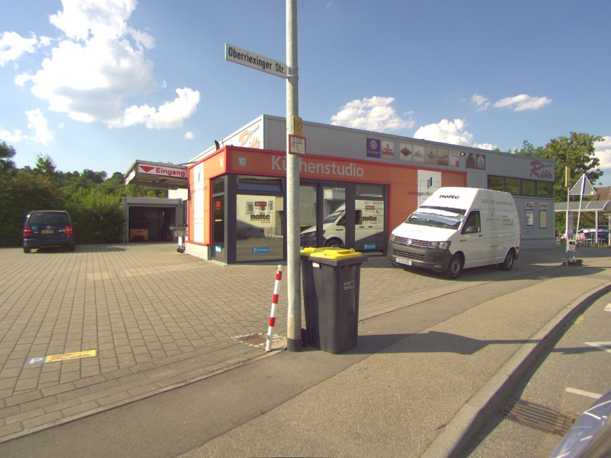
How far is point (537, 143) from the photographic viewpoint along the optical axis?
163ft

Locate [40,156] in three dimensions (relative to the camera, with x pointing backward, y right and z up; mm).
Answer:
(-25956, -18681, 4893)

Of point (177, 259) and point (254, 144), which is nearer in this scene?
point (177, 259)

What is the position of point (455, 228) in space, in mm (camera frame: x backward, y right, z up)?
(-9931, 3867, 5)

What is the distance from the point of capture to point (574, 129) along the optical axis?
4717 cm

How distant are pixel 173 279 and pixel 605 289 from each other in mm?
9824

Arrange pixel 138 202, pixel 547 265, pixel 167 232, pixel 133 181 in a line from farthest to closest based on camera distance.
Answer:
pixel 167 232, pixel 138 202, pixel 133 181, pixel 547 265

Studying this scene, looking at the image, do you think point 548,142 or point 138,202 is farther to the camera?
point 548,142

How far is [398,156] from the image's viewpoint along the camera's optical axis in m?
15.4

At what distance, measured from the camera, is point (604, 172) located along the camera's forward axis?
45453mm

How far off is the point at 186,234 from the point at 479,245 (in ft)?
33.5

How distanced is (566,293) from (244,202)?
1468 inches

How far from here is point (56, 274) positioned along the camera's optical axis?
8.50 m

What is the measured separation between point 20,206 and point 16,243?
68.7 inches

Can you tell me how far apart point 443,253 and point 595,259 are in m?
9.95

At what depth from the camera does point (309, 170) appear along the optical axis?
11.6m

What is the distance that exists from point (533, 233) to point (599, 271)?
29.0ft

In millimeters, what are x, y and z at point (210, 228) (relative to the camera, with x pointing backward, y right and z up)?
(-11558, -2932, 15)

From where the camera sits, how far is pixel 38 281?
7.56 m

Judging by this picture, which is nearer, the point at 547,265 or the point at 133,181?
the point at 547,265

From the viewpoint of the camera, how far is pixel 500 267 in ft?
40.5

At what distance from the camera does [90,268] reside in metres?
9.44

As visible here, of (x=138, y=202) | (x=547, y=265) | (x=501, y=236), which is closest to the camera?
(x=501, y=236)
